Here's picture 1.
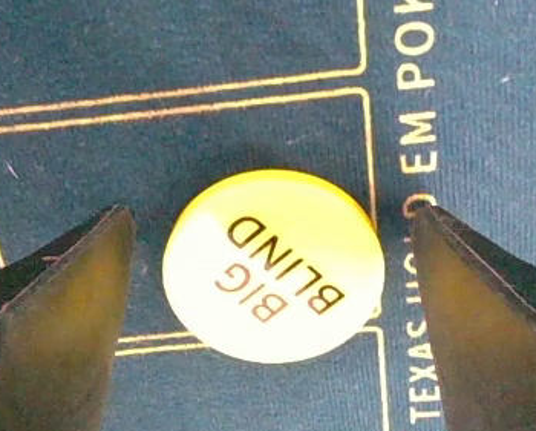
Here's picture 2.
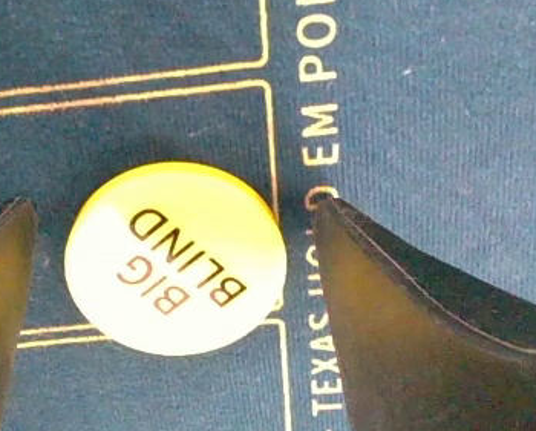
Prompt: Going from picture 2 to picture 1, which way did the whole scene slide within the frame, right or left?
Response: right

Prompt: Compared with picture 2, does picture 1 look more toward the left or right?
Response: left

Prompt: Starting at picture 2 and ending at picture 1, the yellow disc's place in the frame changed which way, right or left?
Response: right

